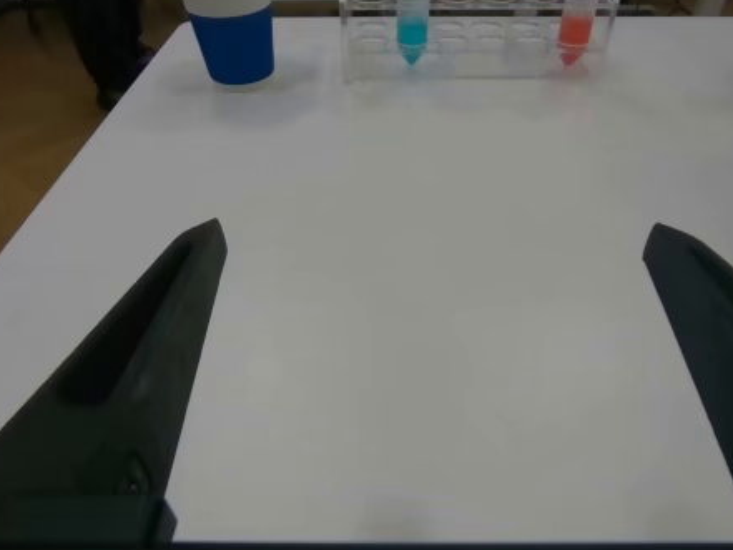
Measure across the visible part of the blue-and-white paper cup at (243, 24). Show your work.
Physical size ≈ 6.3 cm
Edges: (193, 26), (271, 24)
Apparent size = √((271 - 193)² + (26 - 24)²) = 78 px
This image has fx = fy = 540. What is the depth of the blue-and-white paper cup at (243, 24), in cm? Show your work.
Depth = focal length × physical size / apparent size = 540 × 6.3 / 78 = 43.6 cm
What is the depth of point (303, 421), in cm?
24.5
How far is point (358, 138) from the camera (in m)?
0.421
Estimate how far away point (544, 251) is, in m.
0.327
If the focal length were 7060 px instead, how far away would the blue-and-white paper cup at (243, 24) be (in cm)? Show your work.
Depth = focal length × physical size / apparent size = 7060 × 6.3 / 78 = 570.2 cm
